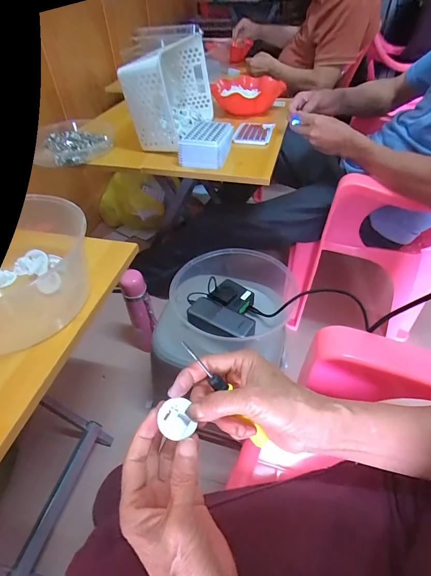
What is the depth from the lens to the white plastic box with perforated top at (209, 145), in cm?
72.3
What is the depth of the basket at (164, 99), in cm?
78.6
